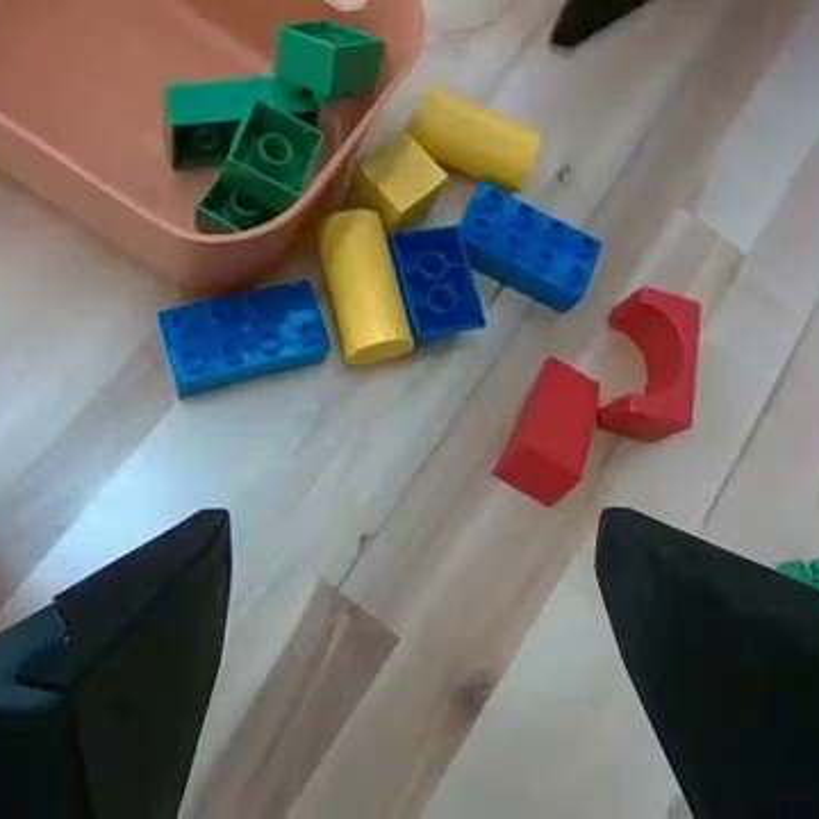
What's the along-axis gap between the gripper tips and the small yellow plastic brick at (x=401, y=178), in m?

0.236 m.

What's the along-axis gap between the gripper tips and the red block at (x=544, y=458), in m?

0.183 m.

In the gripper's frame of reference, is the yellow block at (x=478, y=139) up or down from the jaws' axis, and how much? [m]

0.059 m up.

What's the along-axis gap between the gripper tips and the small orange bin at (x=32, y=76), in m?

0.263 m.

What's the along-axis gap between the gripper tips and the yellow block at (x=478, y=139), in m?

0.262 m.

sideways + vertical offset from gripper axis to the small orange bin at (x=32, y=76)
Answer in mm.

151 mm to the left / 87 mm up.

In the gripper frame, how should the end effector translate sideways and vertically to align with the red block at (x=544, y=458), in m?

0.071 m to the right / 0.064 m down.

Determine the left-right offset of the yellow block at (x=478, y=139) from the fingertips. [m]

0.050 m to the right.

